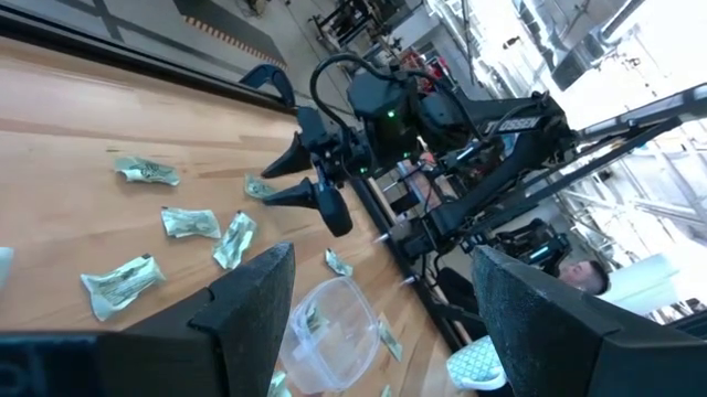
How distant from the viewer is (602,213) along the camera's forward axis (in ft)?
13.478

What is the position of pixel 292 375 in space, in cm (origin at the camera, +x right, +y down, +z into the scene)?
(-6.2, 17.0, 34.7)

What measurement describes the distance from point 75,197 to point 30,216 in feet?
0.113

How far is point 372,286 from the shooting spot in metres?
0.615

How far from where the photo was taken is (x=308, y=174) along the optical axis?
62.7 cm

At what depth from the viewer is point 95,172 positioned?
291mm

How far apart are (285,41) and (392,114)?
395.5 centimetres

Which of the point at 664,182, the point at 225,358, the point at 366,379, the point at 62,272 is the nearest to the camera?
the point at 225,358

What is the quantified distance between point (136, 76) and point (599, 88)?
4536 millimetres

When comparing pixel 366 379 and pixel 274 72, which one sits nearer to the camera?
pixel 366 379

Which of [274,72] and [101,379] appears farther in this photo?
[274,72]

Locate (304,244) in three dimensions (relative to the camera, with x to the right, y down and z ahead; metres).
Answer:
(-0.073, 0.060, 0.502)

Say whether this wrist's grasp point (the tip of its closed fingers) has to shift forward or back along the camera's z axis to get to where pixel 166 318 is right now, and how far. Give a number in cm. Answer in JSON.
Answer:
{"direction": "back", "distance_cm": 4.7}

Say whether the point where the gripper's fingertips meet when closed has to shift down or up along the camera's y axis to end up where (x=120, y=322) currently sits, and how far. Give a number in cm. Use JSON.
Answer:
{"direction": "down", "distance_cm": 6.4}

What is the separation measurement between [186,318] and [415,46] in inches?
191.75

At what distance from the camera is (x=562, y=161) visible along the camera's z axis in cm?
58.5

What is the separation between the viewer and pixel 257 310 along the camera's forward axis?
0.076m

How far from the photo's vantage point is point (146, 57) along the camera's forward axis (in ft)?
1.341

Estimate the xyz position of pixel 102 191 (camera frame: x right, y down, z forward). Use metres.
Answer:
(-0.206, -0.008, 0.287)

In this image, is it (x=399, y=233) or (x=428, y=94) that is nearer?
(x=428, y=94)

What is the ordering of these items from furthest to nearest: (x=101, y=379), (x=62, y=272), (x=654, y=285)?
(x=654, y=285) > (x=62, y=272) > (x=101, y=379)

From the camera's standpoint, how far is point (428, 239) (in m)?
0.774

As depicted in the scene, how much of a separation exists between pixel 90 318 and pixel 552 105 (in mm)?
584

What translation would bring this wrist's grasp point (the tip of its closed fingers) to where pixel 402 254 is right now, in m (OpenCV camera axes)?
(0.092, 0.096, 0.679)

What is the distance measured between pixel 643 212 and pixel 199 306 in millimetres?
5024

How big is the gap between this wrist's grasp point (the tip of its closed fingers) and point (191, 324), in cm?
6.2

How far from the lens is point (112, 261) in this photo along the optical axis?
0.263 meters
